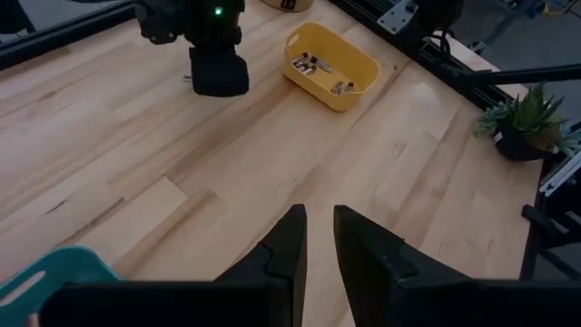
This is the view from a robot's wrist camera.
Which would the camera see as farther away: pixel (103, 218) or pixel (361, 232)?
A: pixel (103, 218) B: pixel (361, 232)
A
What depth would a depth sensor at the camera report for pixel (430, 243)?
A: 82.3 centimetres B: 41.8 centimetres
B
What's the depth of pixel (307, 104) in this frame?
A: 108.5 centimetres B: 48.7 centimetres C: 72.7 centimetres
B
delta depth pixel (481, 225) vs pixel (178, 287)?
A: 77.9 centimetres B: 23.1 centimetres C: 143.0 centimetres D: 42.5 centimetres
D
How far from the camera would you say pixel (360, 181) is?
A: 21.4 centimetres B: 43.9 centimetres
B
